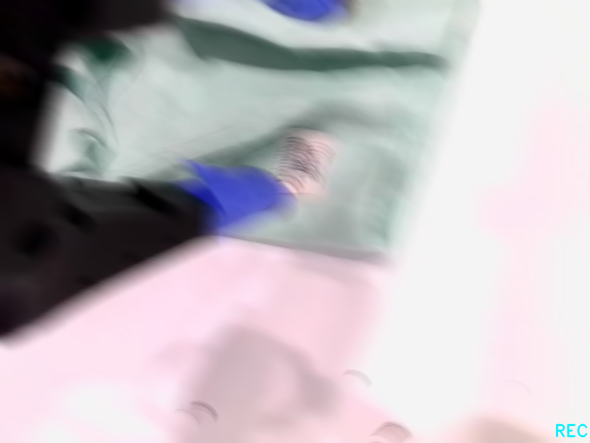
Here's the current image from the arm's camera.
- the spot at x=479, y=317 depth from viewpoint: 0.113 meters.
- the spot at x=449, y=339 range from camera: 0.117 meters.
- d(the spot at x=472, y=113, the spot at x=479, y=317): 0.062 meters.
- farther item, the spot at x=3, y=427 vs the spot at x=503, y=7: The spot at x=3, y=427.
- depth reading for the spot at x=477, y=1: 0.120 meters.
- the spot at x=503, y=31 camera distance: 0.116 meters.
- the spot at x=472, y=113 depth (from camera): 0.118 meters.
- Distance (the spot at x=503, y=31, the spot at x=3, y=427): 0.277 meters.
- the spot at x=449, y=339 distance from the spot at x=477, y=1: 0.105 meters.
